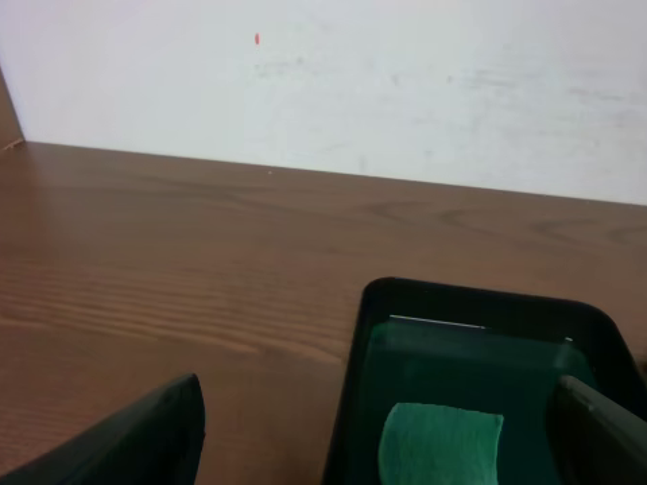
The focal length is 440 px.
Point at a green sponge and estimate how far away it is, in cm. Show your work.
Position in the image: (441, 438)
Edges: (380, 443), (498, 443)
Apparent span = 498 − 380 = 118 px
True span ≈ 6.4 cm
Distance = focal length × true span / apparent span = 440 × 6.4 / 118 = 23.9 cm
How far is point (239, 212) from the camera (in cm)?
49.5
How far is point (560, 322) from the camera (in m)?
0.338
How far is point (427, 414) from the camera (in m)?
0.247
